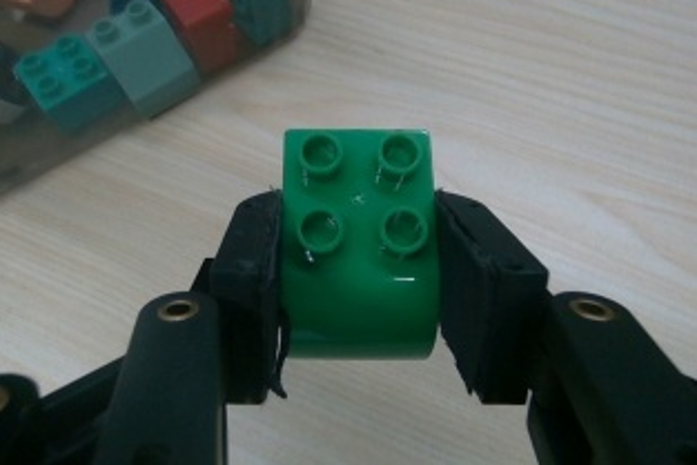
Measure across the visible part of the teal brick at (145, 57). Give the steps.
Actual span ≈ 2.8 cm
Endpoints: (116, 77), (175, 37)
Apparent span = √((175 − 116)² + (77 − 37)²) = 71 px
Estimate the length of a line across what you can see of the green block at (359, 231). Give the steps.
Actual span ≈ 5.0 cm
Endpoints: (359, 130), (359, 357)
Apparent span = 357 − 130 = 227 px
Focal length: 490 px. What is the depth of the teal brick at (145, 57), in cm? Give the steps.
Depth = focal length × actual span / apparent span = 490 × 2.8 / 71 = 19.3 cm
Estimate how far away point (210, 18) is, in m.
0.198
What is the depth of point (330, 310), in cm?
9.3
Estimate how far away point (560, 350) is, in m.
0.065
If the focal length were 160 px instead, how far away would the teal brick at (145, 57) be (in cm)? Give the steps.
Depth = focal length × actual span / apparent span = 160 × 2.8 / 71 = 6.3 cm
